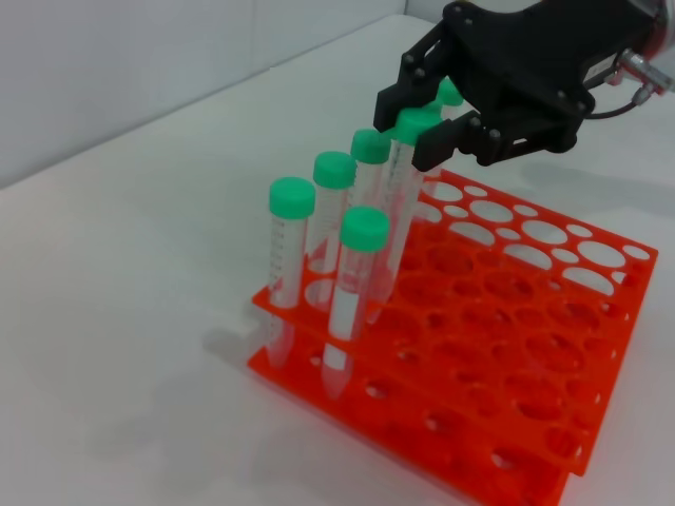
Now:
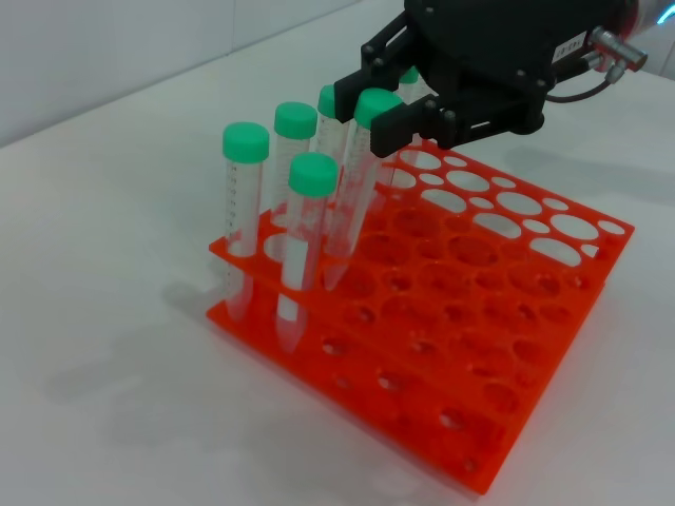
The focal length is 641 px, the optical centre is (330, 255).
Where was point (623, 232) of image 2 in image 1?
[648, 257]
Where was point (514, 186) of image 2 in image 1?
[536, 213]
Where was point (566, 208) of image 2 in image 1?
[590, 234]
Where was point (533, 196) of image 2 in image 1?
[556, 223]
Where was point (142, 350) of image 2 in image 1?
[184, 399]
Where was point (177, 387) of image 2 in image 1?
[221, 436]
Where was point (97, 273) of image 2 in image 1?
[135, 321]
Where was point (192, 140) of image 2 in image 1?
[217, 180]
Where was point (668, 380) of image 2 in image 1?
out of view
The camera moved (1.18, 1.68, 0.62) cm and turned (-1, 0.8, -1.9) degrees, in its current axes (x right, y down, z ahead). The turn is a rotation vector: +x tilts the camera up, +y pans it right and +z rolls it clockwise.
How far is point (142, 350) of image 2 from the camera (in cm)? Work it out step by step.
Match in image 1: (184, 399)
Lens distortion: small
Without the rotation = (184, 399) rotated by (1, -0.8, 1.9) degrees = (171, 383)
Disparity in y = 383 − 350 = 33 px
Pixels from centre = 383 − 255 = 128 px
Depth = (focal length × move down − pixels from centre × move ahead) ÷ disparity = (641 × 1.68 − 128 × 0.62) ÷ 33 = (1076.88 − 79.36) ÷ 33 = 997.52 ÷ 33 = 30.2 cm
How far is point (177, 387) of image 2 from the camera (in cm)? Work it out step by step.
Match in image 1: (221, 436)
Lens distortion: small
Without the rotation = (221, 436) rotated by (1, -0.8, 1.9) degrees = (207, 421)
Disparity in y = 421 − 387 = 34 px
Pixels from centre = 421 − 255 = 166 px
Depth = (focal length × move down − pixels from centre × move ahead) ÷ disparity = (641 × 1.68 − 166 × 0.62) ÷ 34 = (1076.88 − 102.92) ÷ 34 = 973.96 ÷ 34 = 28.6 cm
